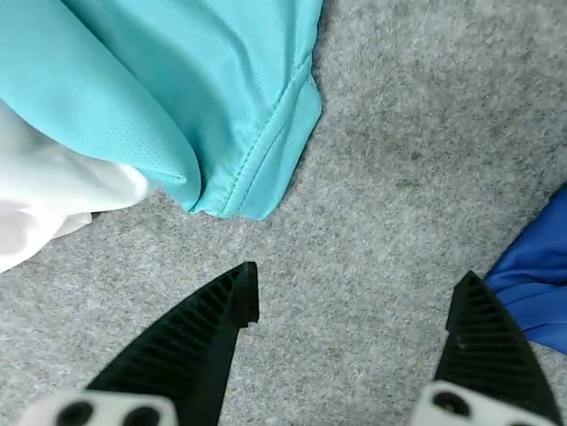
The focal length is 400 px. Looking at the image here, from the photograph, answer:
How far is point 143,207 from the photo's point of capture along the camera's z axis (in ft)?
0.658

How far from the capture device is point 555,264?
0.647 feet

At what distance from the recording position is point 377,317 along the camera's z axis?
23.0 cm

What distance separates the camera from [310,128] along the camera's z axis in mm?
176

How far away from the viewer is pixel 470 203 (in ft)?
0.661

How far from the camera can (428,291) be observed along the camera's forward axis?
0.733ft

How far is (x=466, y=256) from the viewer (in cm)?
21.4

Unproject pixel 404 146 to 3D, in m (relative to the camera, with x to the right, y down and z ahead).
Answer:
(0.061, -0.029, 0.189)

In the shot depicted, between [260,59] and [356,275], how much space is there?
124 millimetres

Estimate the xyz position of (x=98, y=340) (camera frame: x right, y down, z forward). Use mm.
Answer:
(-102, 77, 236)

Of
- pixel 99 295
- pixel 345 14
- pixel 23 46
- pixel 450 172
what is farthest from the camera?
pixel 99 295

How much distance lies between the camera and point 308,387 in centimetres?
25.2

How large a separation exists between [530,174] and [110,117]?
7.48 inches

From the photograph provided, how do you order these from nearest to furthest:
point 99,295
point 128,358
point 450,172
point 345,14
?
point 128,358 < point 345,14 < point 450,172 < point 99,295

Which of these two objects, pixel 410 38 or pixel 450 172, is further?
pixel 450 172

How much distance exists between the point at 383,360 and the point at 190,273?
0.419 ft

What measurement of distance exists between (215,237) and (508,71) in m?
0.156

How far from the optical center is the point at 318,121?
0.184m

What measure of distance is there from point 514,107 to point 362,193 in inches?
3.02

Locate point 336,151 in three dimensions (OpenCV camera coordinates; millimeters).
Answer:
(29, -27, 190)

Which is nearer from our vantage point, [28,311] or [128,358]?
[128,358]

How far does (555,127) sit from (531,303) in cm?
8.3

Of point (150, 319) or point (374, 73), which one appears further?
point (150, 319)
